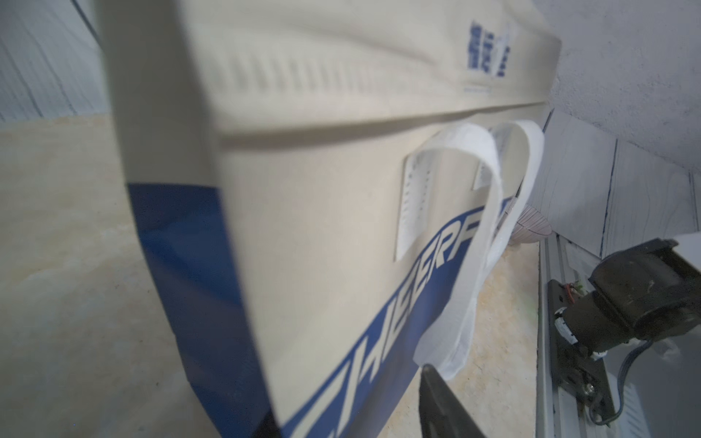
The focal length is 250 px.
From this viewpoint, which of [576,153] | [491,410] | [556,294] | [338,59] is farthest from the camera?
[576,153]

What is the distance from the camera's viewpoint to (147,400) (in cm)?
16.9

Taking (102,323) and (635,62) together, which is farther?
(635,62)

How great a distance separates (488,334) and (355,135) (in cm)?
35.6

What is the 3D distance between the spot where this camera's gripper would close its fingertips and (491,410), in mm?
241

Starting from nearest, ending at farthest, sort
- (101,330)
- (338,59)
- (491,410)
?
(338,59), (101,330), (491,410)

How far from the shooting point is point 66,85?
0.334 m

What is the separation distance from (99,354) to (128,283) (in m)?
0.057

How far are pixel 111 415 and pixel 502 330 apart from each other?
396 mm

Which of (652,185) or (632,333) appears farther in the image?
(652,185)

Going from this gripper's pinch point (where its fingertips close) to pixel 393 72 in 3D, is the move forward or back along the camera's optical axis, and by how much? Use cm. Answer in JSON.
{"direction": "back", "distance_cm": 5.1}

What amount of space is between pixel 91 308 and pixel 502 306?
18.23 inches

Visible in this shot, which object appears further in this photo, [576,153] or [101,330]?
[576,153]

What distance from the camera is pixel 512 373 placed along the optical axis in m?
0.293

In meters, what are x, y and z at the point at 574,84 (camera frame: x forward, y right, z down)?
(0.482, 0.420, -0.272)

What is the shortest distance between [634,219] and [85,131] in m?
0.944

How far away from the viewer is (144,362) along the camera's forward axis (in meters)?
0.182

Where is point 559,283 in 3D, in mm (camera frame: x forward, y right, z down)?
(426, 346, 83)

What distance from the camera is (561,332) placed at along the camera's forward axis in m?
0.346

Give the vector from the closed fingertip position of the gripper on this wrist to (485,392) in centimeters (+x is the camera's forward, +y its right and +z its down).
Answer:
(16.9, 13.5, 11.1)

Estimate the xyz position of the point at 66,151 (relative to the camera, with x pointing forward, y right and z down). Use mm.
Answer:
(284, -337, -88)

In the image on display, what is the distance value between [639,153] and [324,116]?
0.712 m

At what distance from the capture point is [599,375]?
317 mm

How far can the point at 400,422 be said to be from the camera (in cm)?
21.5

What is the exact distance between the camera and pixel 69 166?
27.2 cm

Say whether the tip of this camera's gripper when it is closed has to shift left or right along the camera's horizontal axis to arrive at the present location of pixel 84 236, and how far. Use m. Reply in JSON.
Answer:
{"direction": "left", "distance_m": 0.254}

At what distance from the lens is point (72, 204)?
0.799ft
